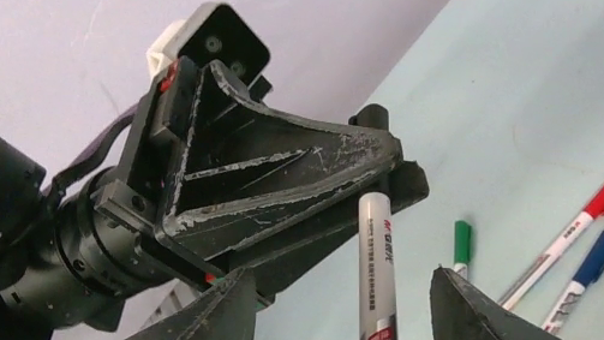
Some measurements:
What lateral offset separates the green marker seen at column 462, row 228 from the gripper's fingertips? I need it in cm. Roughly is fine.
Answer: Right 10 centimetres.
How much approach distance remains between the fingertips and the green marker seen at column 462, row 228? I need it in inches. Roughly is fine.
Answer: Roughly 7 inches.
